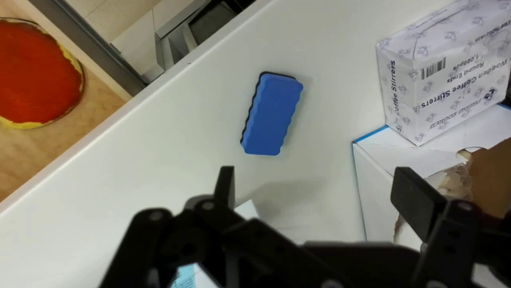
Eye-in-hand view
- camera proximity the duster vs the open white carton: duster
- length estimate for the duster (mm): 109
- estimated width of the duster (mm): 56
